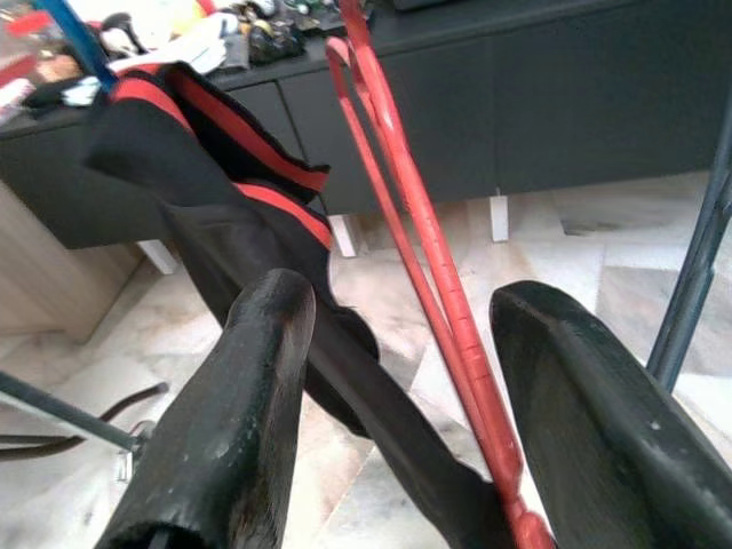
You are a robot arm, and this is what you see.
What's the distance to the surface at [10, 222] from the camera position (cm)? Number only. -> 111.2
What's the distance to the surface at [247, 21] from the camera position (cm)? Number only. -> 102.5
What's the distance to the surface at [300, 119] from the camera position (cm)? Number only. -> 88.2
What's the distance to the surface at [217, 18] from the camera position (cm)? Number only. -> 101.9
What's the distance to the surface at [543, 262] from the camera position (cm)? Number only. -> 106.5
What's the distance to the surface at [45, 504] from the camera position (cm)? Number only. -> 93.8
